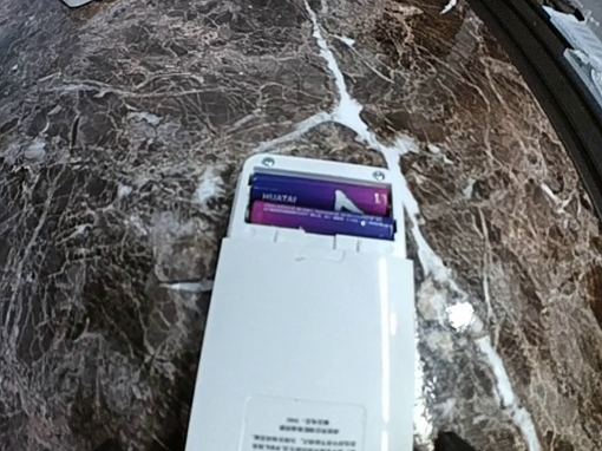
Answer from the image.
Q1. Guess how far the spot at column 119, row 383 is from the lens. Use cm. Roughly is fine. Number only.
A1. 10

Q2. Guess how far the spot at column 586, row 273 is from the lens. Use cm. Roughly is fine. Number only.
A2. 14

Q3. Guess how far the spot at column 338, row 389 is from the lens. Use cm. Roughly is fine. Number only.
A3. 9

Q4. Guess how far the spot at column 344, row 58 is from the lens. Use cm. Roughly is fine. Number only.
A4. 19

